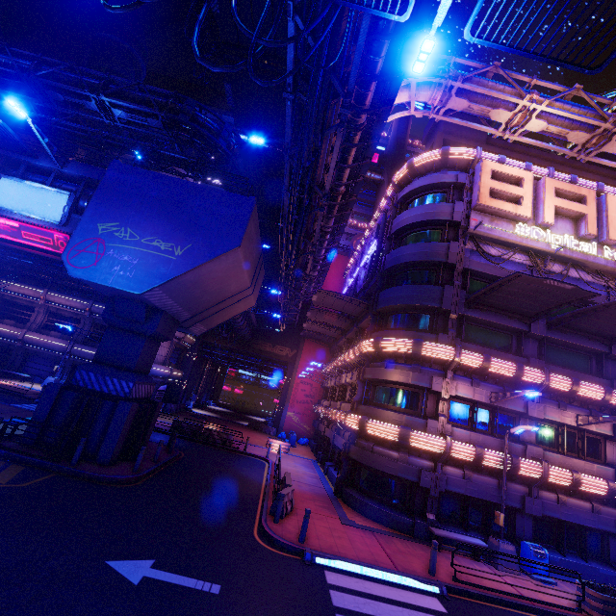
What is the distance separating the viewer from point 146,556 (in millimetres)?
8320

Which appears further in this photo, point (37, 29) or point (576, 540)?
point (37, 29)

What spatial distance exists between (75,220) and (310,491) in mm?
18688

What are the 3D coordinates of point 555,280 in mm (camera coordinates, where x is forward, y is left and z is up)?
(14070, -11322, 1253)

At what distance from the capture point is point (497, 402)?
55.1 ft

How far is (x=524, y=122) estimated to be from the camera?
19234 mm

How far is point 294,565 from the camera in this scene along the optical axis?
9.80 meters

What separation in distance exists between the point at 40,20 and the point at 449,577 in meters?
70.3

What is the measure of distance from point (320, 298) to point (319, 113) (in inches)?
638

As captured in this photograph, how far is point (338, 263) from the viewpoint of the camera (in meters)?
44.3

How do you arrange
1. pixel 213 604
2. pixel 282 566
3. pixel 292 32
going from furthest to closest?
pixel 282 566 > pixel 292 32 > pixel 213 604

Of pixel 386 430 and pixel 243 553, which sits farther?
pixel 386 430

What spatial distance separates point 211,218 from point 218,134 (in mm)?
12821

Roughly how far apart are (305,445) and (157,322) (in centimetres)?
2613

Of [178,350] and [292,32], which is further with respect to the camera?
[178,350]

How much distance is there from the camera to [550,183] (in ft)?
62.6

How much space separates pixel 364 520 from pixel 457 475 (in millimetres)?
5198

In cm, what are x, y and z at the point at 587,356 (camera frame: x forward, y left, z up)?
(1878, -1705, -296)

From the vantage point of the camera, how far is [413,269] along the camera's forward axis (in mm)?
20172

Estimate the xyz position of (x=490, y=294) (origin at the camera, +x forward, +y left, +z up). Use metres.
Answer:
(16.22, -9.60, 0.73)

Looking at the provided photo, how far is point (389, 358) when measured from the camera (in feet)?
61.1

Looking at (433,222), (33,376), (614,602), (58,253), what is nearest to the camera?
(614,602)

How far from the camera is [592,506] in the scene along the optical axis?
51.6ft
